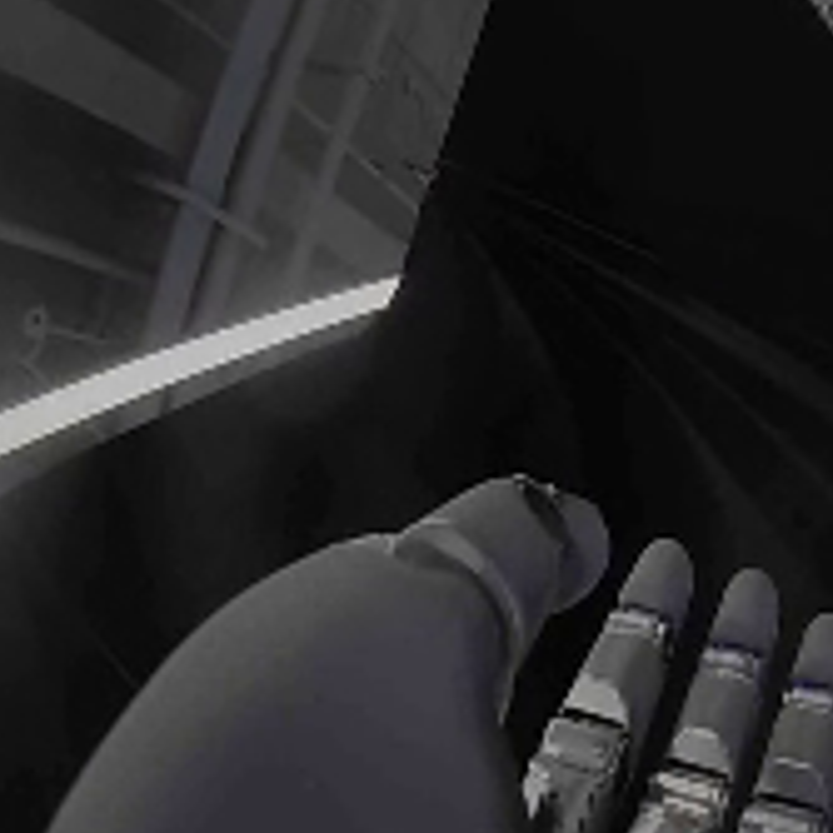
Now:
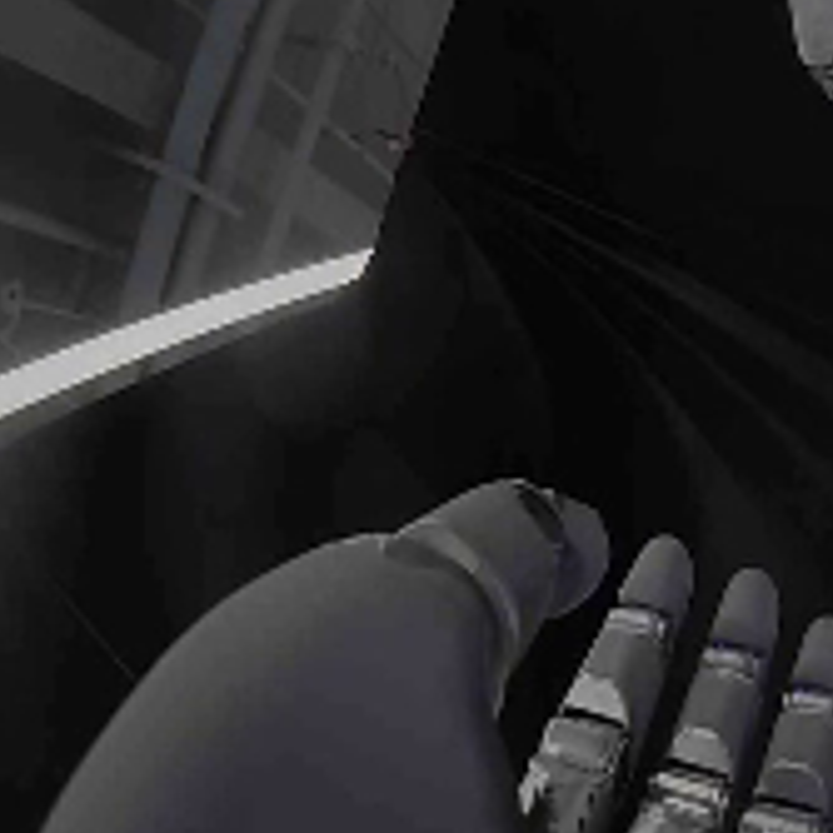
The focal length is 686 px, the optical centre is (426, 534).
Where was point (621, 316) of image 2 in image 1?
[648, 351]
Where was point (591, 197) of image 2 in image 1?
[617, 230]
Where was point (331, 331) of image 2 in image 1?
[356, 361]
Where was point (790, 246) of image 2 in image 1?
[817, 281]
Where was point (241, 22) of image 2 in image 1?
[265, 50]
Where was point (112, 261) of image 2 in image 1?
[136, 288]
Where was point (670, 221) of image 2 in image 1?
[697, 256]
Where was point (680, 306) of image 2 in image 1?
[708, 341]
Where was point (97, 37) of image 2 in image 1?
[122, 64]
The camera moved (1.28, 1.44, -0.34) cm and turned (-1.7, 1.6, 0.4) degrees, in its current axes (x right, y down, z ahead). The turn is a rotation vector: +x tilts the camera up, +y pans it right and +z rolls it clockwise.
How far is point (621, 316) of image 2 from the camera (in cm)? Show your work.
In image 1: (648, 351)
Lens distortion: too large to triangulate
Estimated depth ≈ 114.3 cm
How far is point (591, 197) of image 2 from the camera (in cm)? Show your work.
In image 1: (617, 230)
Lens distortion: too large to triangulate
Estimated depth ≈ 125.3 cm
